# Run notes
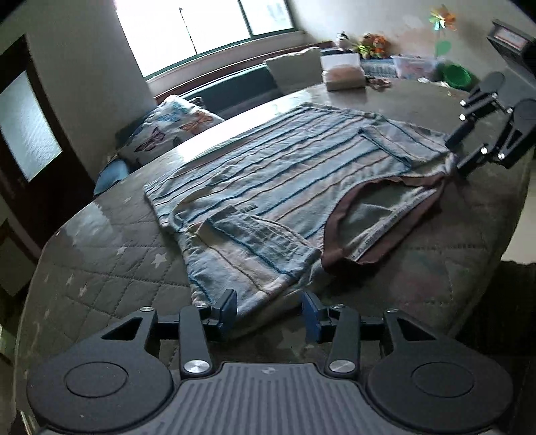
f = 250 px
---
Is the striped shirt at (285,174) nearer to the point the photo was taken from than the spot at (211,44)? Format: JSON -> {"estimate": true}
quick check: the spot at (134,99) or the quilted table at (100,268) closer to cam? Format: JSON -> {"estimate": "quilted table at (100,268)"}
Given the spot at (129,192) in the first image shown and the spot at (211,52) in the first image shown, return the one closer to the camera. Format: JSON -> {"estimate": "spot at (129,192) in the first image shown"}
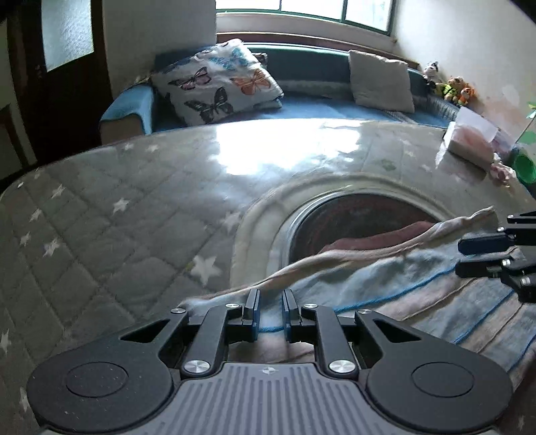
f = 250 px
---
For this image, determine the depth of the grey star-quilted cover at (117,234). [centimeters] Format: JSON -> {"estimate_cm": 22.2}
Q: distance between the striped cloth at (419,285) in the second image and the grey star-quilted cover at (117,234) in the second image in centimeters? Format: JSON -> {"estimate_cm": 29.9}
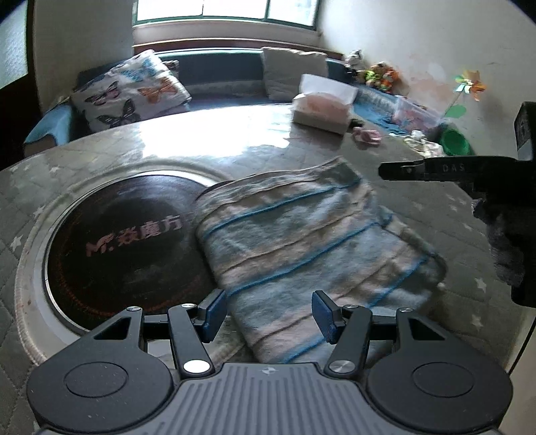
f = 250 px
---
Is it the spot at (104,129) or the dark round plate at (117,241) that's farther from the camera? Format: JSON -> {"estimate": "spot at (104,129)"}
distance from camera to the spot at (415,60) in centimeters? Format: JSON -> {"estimate_cm": 144.8}
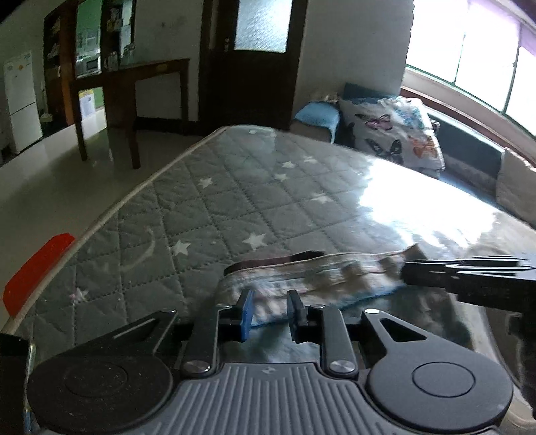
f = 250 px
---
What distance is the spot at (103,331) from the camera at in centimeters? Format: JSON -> {"estimate_cm": 16.0}
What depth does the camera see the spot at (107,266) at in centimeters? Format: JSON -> {"estimate_cm": 20.8}
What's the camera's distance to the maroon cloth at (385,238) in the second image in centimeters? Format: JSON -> {"estimate_cm": 23.8}
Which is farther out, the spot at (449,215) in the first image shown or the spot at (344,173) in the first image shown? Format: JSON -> {"estimate": "spot at (344,173) in the first image shown"}
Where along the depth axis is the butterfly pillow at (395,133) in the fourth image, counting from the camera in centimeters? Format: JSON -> {"estimate_cm": 122.0}
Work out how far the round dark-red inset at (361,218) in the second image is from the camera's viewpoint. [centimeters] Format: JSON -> {"estimate_cm": 26.3}
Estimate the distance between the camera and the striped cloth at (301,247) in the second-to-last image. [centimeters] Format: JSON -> {"estimate_cm": 22.3}
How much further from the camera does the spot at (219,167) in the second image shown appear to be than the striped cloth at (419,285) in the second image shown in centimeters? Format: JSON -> {"estimate_cm": 10.6}
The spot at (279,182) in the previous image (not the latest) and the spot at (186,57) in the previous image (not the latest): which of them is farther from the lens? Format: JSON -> {"estimate": "spot at (186,57) in the previous image (not the latest)"}
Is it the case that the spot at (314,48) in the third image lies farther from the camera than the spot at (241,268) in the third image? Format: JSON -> {"estimate": true}
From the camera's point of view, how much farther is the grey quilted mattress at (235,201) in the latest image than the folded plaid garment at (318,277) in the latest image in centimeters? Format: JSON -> {"estimate_cm": 11.2}
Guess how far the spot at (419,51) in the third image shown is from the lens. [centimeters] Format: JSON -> {"estimate_cm": 136.8}
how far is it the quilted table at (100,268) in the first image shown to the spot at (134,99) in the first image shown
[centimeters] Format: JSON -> {"estimate_cm": 186.2}
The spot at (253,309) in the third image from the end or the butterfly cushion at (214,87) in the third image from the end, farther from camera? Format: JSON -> {"estimate": "butterfly cushion at (214,87) in the third image from the end"}
